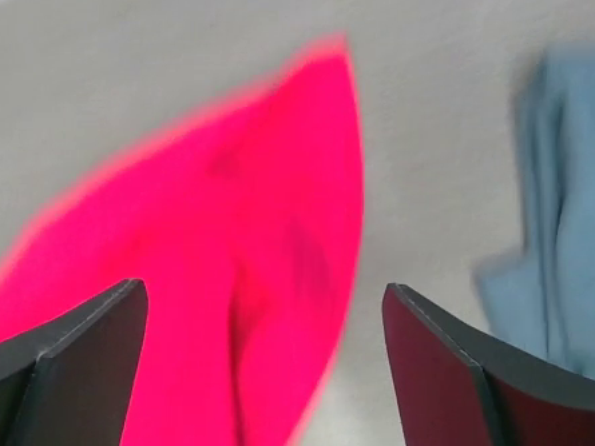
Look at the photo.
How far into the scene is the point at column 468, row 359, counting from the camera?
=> It's about 9.1 centimeters away.
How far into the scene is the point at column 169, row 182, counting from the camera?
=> It's about 31.2 centimeters away.
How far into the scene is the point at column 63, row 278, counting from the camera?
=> It's about 31.4 centimeters away.
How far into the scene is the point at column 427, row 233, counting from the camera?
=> It's about 29.0 centimeters away.
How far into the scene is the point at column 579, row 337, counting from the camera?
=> It's about 25.1 centimeters away.
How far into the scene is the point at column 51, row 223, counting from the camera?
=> It's about 32.2 centimeters away.
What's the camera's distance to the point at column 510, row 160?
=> 28.6 centimeters, roughly.
